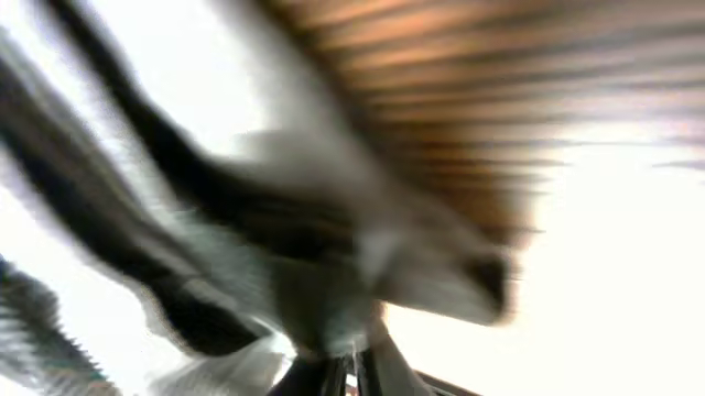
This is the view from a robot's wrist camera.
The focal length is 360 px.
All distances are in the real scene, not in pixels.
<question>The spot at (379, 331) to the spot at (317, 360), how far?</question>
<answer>0.7 inches</answer>
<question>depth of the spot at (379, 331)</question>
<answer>3.0 inches</answer>
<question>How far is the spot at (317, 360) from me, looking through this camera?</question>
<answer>2.5 inches</answer>
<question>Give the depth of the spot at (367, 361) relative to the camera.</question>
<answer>2.6 inches</answer>
